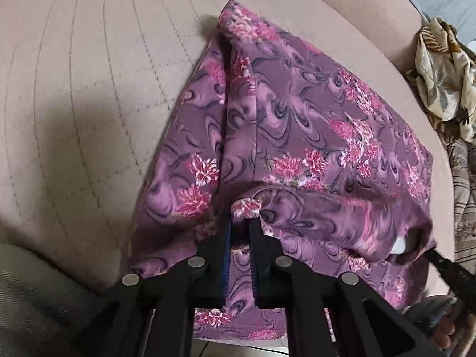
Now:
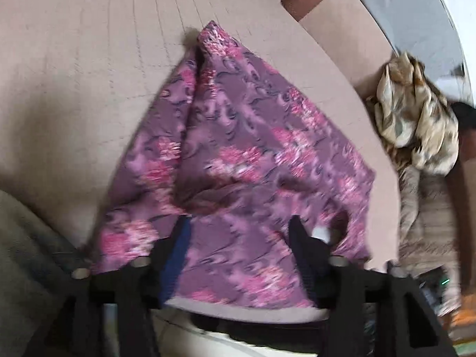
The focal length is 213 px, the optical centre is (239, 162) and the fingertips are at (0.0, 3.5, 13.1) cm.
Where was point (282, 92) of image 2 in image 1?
[332, 76]
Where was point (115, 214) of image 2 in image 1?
[144, 265]
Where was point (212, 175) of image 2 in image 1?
[266, 196]
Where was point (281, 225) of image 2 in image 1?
[353, 242]
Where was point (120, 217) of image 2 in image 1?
[152, 268]
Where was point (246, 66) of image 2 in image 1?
[285, 48]
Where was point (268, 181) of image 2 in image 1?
[335, 191]
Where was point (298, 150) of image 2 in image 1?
[362, 145]
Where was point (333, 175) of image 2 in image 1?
[398, 167]
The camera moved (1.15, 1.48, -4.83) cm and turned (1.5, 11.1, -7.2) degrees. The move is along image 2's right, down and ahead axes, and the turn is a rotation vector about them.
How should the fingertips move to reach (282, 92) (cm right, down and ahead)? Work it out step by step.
Match in image 1: (332, 76)
Lens distortion: too large to triangulate
Depth by eye ≈ 24.8 cm
Right of the camera ≈ 5.3 cm
Down from the camera ≈ -8.5 cm
Offset = (right, down, depth) - fingertips = (5.3, -8.5, 24.8) - (0.0, 3.5, 13.1) = (5.3, -12.0, 11.7) cm
Would closing now pinch that exact spot? no
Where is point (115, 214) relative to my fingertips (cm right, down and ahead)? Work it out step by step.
Match in image 1: (144, 265)
Lens distortion: too large to triangulate
Depth by eye ≈ 12.8 cm
Right of the camera ≈ -8.7 cm
Down from the camera ≈ 3.6 cm
Offset = (right, down, depth) - fingertips = (-8.7, 3.6, 12.8) - (0.0, 3.5, 13.1) = (-8.7, 0.1, -0.3) cm
Would closing now pinch that exact spot? no
